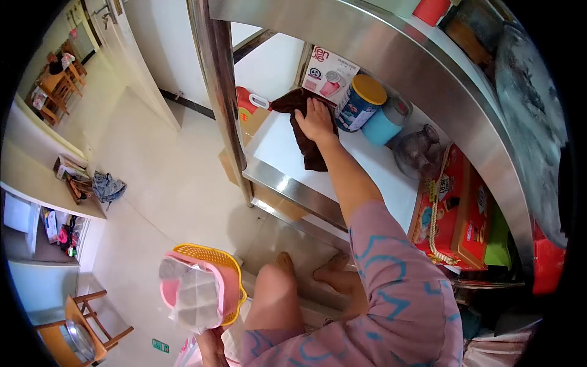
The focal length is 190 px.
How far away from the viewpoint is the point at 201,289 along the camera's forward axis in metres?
0.348

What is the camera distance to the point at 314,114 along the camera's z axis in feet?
1.624

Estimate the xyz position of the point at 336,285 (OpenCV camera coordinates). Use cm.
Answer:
(21.0, 39.4, 67.7)

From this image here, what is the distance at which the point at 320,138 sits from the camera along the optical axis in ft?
1.457

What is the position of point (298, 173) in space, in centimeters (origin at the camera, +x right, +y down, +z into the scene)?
(3.3, -4.1, 47.4)

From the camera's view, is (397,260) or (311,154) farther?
(311,154)

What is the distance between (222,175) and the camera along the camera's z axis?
102.4cm

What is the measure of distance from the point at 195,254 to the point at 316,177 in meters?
0.355

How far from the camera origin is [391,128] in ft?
1.538

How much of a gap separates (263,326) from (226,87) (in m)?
0.569

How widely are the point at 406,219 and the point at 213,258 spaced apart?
0.558 metres

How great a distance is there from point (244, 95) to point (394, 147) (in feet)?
2.113

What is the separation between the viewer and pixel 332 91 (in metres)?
0.485

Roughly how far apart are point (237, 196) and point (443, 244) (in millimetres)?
935

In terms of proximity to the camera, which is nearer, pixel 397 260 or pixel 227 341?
pixel 397 260

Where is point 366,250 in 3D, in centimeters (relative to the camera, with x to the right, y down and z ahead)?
(11.4, 8.6, 23.8)

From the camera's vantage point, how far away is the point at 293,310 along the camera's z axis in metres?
0.462

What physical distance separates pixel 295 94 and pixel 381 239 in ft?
1.587

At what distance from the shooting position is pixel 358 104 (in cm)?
41.5

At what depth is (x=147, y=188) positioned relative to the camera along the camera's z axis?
97.0cm
